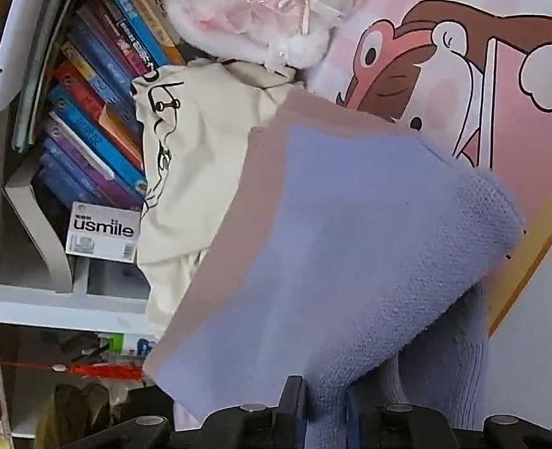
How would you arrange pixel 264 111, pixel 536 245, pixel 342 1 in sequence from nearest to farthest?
pixel 536 245 < pixel 342 1 < pixel 264 111

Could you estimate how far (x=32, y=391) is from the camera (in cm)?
84.2

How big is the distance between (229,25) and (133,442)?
1.132 ft

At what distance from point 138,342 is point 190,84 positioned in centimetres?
41.7

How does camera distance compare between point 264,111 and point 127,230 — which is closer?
point 264,111

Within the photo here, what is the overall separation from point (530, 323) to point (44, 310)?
1.801ft

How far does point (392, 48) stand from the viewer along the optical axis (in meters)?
0.30

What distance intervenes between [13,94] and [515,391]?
1.571 feet

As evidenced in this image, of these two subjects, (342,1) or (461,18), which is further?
(342,1)

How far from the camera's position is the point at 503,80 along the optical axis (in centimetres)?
20.5

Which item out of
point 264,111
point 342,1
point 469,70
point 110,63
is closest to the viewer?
point 469,70

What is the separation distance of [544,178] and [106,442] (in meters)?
0.18

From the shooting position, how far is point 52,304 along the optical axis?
0.55m

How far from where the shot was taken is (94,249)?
0.54 metres

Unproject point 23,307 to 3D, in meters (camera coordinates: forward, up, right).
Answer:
(0.535, -0.096, -0.320)

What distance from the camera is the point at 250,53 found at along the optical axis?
15.37 inches

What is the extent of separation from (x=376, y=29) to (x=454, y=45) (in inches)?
3.63

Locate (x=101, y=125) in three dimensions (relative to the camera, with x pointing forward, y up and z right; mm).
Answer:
(516, 116, -201)

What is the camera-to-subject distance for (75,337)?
830mm

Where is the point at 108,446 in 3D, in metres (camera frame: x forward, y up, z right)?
(0.075, -0.039, -0.031)

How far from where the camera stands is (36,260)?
0.62 metres

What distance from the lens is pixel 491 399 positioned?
0.18 meters
